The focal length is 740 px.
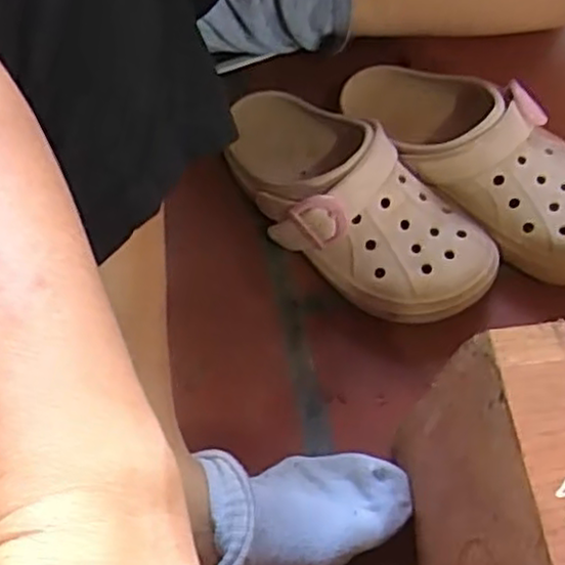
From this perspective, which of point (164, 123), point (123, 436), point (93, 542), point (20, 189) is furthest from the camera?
point (164, 123)

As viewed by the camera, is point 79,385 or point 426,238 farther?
point 426,238

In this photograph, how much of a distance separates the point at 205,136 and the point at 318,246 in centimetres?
15.6

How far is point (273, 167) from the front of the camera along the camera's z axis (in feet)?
2.075

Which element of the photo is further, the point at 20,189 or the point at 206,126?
the point at 206,126

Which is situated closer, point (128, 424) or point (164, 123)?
point (128, 424)

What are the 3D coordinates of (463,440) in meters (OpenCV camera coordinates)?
(0.093, 0.082, 0.378)

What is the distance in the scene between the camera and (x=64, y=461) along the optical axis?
0.192 meters

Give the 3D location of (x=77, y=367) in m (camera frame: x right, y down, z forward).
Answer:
(-0.057, 0.024, 0.207)

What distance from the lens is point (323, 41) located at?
0.630 metres

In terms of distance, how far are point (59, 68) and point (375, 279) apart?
27.7 cm

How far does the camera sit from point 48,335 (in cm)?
20.8

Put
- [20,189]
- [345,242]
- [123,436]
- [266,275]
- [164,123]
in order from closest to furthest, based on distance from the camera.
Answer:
1. [123,436]
2. [20,189]
3. [164,123]
4. [345,242]
5. [266,275]

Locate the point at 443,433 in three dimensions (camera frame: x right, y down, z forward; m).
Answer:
(0.089, 0.083, 0.405)

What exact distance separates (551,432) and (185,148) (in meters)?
0.237

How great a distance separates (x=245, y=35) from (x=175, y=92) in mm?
254

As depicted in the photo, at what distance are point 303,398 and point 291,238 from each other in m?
0.120

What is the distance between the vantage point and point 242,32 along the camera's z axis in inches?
24.30

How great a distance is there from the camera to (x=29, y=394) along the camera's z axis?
0.199 m

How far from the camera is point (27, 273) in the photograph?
21.5 cm

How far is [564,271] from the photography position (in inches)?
21.00

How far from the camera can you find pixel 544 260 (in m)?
0.536

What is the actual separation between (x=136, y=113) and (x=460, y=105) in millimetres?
319
